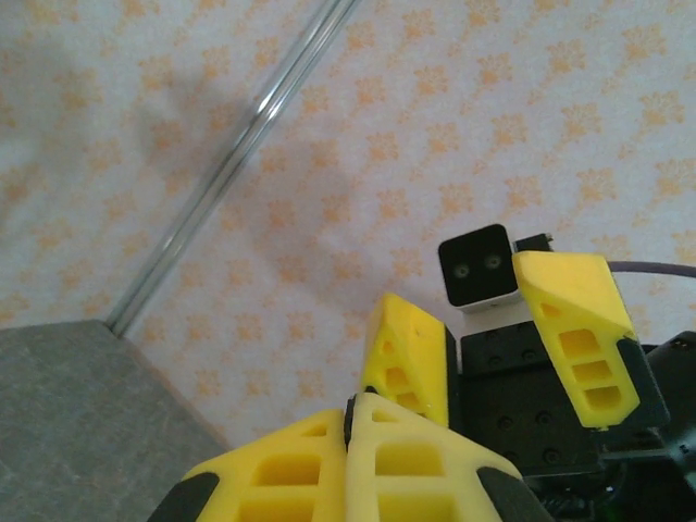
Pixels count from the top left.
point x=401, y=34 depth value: 67.1 cm.
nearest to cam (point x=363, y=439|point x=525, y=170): Point x=363, y=439.
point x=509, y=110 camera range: 62.2 cm.
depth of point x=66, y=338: 64.9 cm.
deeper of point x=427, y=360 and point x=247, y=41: Point x=247, y=41.
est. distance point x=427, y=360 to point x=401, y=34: 64.2 cm.
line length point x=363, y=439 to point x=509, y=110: 65.6 cm.
